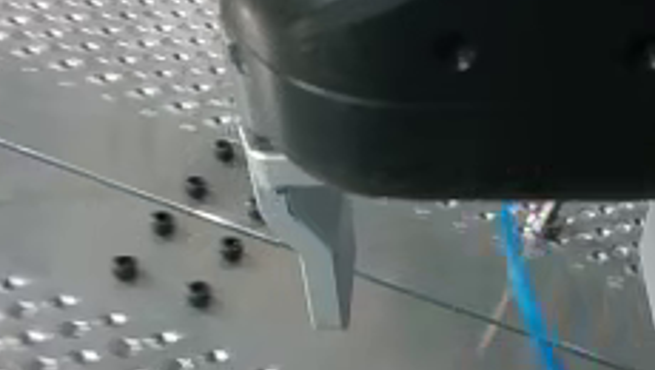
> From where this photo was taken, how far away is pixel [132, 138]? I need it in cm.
42.2 cm.
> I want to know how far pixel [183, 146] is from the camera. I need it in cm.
42.4 cm.
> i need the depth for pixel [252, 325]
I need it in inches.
13.5 in.
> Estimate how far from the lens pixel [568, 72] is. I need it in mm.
79 mm.
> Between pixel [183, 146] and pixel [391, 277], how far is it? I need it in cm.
12.0 cm.
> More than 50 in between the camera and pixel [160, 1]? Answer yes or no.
No.
